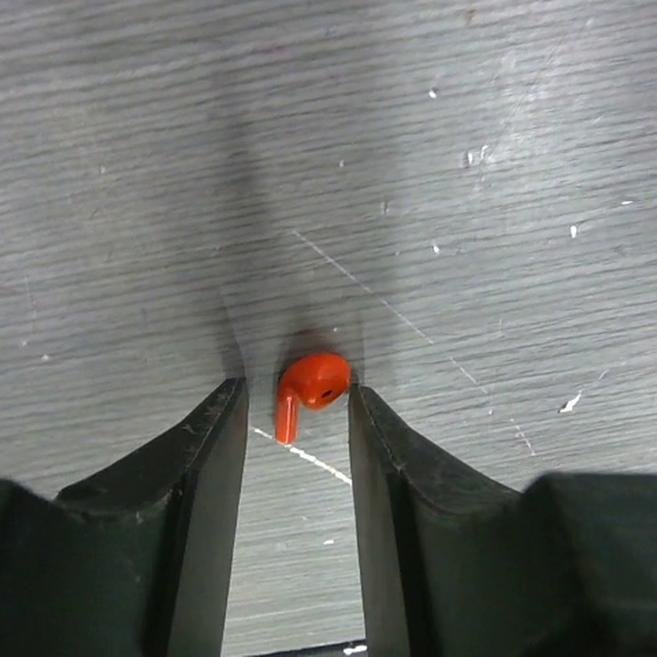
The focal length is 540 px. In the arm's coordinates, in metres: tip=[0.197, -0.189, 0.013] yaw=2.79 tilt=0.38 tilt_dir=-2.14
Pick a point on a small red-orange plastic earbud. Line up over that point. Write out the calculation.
Small red-orange plastic earbud: pixel (316, 379)
Where the gripper would land: (294, 391)
Error right in the image ≈ 0.006 m
Error up in the image ≈ 0.007 m
Image right, in the arm's axes = (cos(yaw), sin(yaw)) = (cos(2.79), sin(2.79)) = (-0.939, 0.344)
Image up, in the arm's axes = (-sin(yaw), cos(yaw)) = (-0.344, -0.939)
Move = error right × image right + error up × image up = 0.006 × (-0.939, 0.344) + 0.007 × (-0.344, -0.939) = (-0.008, -0.005) m
New position = tip + move = (0.197, -0.189) + (-0.008, -0.005) = (0.189, -0.194) m
Length of the move = √((-0.008)² + (-0.005)²) = 0.009 m
Lined up to begin with (within 0.02 m)? 0.009 < 0.02, so yes
